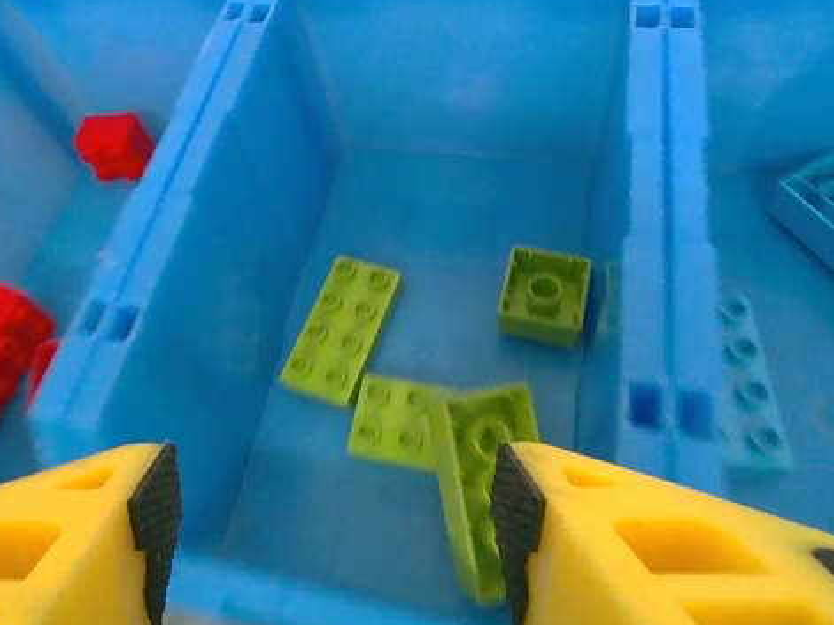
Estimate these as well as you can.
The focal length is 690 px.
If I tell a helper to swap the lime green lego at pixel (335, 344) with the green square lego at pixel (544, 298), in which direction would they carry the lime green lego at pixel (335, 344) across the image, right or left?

right

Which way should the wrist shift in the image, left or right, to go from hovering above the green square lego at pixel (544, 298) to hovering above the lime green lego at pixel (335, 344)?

left

